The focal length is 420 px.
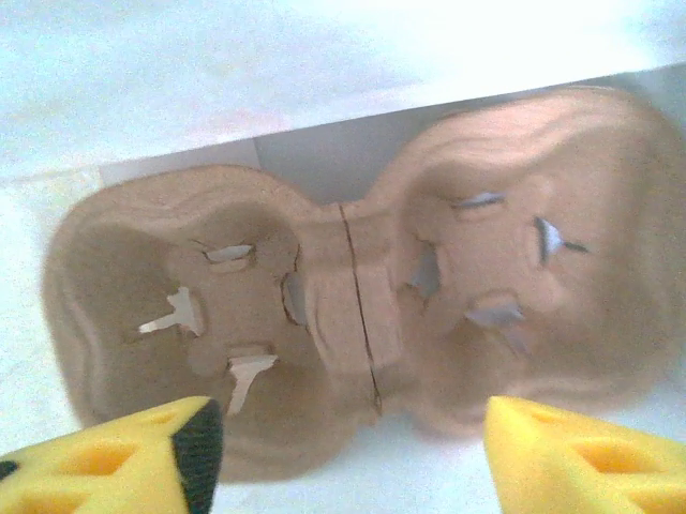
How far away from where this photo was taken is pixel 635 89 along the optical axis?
157 mm

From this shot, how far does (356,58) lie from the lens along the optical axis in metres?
0.16

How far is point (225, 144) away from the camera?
173 mm

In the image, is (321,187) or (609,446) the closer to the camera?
(609,446)

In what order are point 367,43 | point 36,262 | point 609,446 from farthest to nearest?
point 36,262
point 367,43
point 609,446

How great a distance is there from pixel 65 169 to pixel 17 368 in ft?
0.38

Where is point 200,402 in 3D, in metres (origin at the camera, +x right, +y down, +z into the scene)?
(-0.030, 0.029, 0.087)

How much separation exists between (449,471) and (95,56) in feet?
0.81

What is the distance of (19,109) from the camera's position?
17.1 centimetres

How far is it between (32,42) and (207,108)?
71 mm

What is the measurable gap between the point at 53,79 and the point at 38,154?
3.3 cm

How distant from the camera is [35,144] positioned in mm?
176

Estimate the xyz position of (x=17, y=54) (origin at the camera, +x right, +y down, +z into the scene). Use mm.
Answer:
(-129, -82, 164)

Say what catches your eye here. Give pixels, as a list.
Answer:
- brown pulp carrier (343,289)

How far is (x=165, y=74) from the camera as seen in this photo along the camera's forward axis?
16.5 cm

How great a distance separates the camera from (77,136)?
174 mm

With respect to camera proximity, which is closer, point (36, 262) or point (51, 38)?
point (51, 38)

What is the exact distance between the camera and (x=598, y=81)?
158 millimetres
